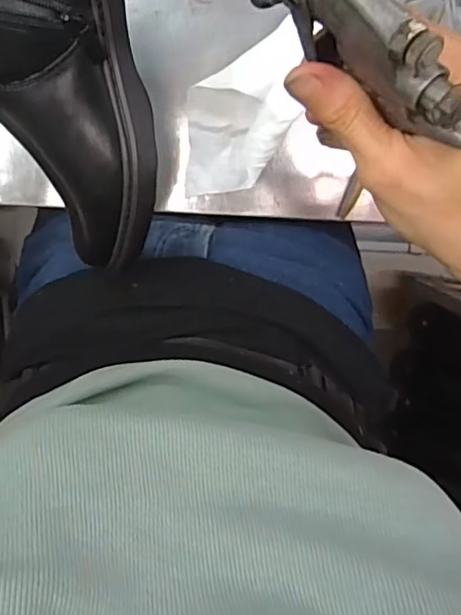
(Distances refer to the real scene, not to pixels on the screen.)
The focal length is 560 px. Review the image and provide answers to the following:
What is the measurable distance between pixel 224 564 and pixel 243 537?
1.4 centimetres

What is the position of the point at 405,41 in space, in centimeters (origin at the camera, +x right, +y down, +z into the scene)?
(5.3, -8.3, 17.2)

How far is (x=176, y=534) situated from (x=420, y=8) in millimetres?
472

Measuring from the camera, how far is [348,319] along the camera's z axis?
497 mm

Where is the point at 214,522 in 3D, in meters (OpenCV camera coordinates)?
(-0.008, 0.083, 0.237)

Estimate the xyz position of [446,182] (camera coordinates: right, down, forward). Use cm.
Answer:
(7.8, -4.8, 21.5)

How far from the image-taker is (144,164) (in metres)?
0.332

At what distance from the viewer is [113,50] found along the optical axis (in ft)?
0.978

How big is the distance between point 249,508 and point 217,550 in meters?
0.024

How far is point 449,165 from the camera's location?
0.213 metres

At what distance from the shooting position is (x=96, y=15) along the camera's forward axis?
284 mm

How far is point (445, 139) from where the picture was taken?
0.207m

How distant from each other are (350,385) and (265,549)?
214mm

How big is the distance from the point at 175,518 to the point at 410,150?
0.170 meters

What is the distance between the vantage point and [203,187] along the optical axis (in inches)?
20.73

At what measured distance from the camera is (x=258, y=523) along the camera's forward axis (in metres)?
0.239

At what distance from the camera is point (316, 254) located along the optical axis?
524 mm

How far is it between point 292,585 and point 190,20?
1.470 ft
